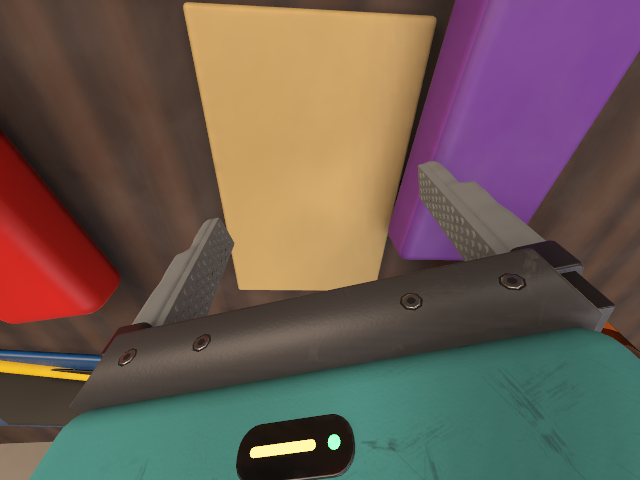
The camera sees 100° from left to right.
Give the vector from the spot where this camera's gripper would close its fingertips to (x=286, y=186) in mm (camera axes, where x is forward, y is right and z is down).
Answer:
(54, -25, -22)

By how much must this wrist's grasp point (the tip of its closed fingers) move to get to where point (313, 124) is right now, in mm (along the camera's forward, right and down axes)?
(28, -3, -59)

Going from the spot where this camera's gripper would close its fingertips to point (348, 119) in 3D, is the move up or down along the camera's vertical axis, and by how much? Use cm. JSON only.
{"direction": "up", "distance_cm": 6.2}

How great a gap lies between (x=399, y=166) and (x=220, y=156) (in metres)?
0.130

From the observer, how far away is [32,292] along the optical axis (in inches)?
8.01

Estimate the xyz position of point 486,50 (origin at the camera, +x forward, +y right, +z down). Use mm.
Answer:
(126, 78, -89)

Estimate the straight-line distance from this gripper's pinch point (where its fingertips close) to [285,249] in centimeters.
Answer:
9.8

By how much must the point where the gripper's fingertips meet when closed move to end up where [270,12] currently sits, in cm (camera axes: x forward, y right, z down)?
(-0.6, -2.6, -10.5)

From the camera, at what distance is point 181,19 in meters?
0.151

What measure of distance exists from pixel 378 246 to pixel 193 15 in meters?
0.201

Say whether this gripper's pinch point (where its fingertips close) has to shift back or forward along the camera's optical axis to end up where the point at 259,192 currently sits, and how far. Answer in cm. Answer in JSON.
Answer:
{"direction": "forward", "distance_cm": 5.6}

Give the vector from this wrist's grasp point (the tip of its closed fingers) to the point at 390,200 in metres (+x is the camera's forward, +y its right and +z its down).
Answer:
(0.063, 0.057, -0.013)

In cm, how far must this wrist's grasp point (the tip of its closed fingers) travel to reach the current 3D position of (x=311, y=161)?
5.8

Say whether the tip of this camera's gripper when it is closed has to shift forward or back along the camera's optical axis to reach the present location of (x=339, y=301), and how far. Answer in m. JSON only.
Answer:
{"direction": "back", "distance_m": 0.088}

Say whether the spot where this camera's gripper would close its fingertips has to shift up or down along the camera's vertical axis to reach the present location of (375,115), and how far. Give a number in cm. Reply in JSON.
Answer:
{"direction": "up", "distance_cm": 6.4}

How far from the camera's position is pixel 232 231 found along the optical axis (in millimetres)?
228

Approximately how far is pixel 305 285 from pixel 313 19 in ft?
0.678

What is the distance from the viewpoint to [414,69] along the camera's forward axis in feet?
0.534

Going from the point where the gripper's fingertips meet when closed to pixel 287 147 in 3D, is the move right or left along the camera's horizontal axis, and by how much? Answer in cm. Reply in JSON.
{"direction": "left", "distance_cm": 2.2}

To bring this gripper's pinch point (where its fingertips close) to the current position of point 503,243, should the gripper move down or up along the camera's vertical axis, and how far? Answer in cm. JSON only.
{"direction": "down", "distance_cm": 1.9}
